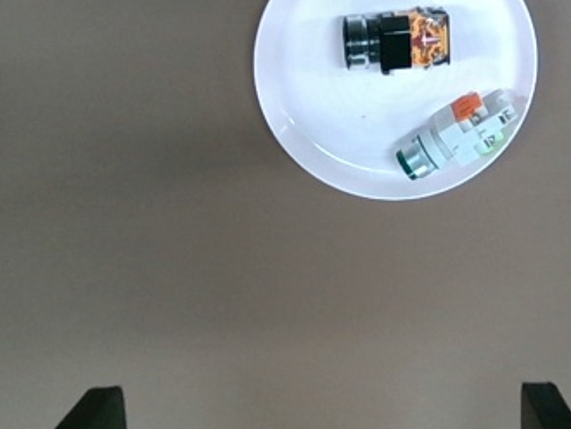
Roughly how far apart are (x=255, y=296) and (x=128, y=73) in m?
0.194

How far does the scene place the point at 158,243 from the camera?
0.523m

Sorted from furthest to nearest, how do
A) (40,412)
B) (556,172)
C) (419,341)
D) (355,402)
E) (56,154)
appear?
(40,412), (355,402), (419,341), (56,154), (556,172)

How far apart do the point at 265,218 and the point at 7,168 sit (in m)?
0.190

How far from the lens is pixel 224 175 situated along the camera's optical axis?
1.615ft

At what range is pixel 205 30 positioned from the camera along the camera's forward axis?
447 mm

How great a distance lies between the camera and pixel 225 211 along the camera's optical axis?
505 mm

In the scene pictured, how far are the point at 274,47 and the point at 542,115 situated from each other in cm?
19.0

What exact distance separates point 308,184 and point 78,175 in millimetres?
167

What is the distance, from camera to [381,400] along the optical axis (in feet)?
1.870

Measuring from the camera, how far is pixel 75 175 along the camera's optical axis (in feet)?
1.661

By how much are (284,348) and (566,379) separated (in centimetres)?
23.3

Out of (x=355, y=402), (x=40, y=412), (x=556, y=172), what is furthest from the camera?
(x=40, y=412)

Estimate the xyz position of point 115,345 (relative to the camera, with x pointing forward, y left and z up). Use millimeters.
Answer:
(572, 136, -104)

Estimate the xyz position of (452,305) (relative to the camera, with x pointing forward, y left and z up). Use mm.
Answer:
(520, -131, -71)

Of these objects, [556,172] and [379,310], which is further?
[379,310]

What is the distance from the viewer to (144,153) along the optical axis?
491 mm

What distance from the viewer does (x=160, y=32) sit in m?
0.450

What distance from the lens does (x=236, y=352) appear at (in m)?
0.562

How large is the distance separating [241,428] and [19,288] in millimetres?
215

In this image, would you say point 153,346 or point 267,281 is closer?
point 267,281

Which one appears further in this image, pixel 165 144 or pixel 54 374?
pixel 54 374

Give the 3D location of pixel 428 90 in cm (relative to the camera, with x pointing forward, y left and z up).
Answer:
(44.3, -9.7, 8.4)
